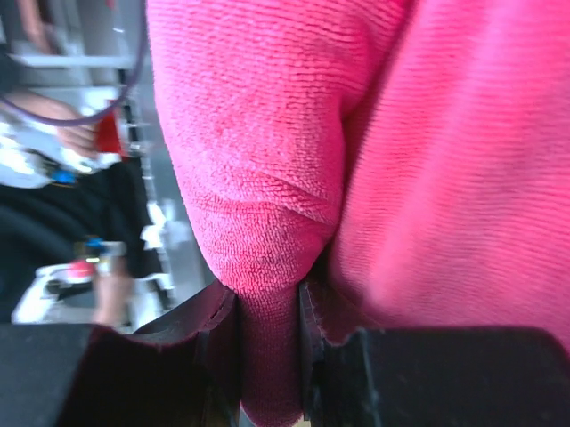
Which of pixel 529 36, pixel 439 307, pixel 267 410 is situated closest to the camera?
pixel 529 36

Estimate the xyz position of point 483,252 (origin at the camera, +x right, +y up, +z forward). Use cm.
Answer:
(4.4, -0.8, 7.8)

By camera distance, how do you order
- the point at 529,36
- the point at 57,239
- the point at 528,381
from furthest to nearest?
the point at 57,239 → the point at 529,36 → the point at 528,381

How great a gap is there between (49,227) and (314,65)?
921 mm

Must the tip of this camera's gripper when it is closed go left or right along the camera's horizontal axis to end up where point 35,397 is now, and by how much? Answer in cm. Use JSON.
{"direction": "left", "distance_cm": 1.7}

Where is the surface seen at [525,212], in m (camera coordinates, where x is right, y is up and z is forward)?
(0.048, 0.001, 0.071)

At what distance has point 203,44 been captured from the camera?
0.266 ft

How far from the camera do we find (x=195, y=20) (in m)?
0.08

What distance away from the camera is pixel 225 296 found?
0.10 meters

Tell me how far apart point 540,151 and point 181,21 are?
3.17 inches

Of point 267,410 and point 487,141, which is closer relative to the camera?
point 487,141

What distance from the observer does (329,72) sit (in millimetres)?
82

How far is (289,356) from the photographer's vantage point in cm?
11.2

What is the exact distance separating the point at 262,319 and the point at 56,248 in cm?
88.8

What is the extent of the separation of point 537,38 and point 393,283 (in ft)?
0.21

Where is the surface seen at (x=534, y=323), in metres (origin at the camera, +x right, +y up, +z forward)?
(0.053, -0.023, 0.074)

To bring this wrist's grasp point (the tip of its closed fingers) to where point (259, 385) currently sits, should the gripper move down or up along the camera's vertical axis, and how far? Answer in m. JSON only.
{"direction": "down", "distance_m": 0.035}

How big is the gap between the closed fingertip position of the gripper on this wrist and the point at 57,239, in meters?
0.85

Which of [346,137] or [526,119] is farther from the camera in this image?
[346,137]

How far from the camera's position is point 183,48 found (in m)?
0.08

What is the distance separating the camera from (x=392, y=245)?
95 millimetres

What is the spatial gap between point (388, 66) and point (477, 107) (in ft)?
0.08

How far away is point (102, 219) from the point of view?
85.8cm

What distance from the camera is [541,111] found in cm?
6.4

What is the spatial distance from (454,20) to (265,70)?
4.1cm

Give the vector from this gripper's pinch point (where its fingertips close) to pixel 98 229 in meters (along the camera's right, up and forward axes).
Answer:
(-0.453, -0.012, 0.702)

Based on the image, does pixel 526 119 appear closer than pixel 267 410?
Yes
